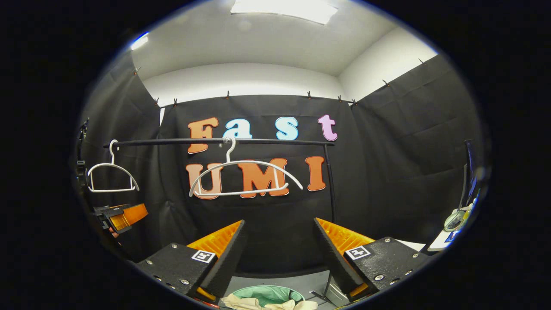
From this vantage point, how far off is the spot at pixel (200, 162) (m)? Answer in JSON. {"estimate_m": 1.04}
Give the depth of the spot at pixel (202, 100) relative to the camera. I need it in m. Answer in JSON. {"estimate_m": 1.16}
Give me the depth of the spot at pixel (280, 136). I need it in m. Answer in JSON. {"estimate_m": 1.22}
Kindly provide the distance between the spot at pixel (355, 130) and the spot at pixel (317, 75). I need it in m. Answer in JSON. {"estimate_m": 1.91}
